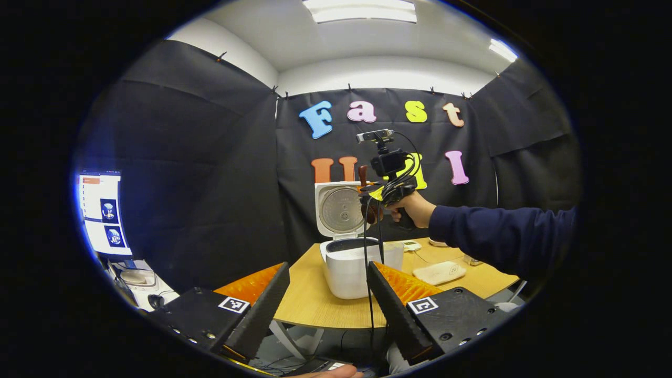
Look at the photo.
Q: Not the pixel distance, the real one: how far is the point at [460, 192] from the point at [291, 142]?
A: roughly 126.8 centimetres
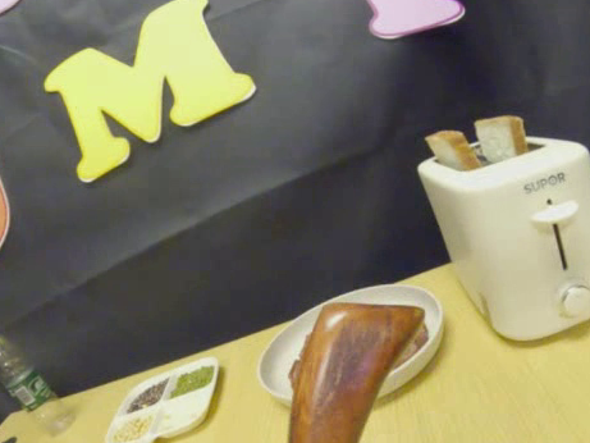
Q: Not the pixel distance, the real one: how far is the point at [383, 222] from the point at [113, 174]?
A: roughly 47.8 centimetres
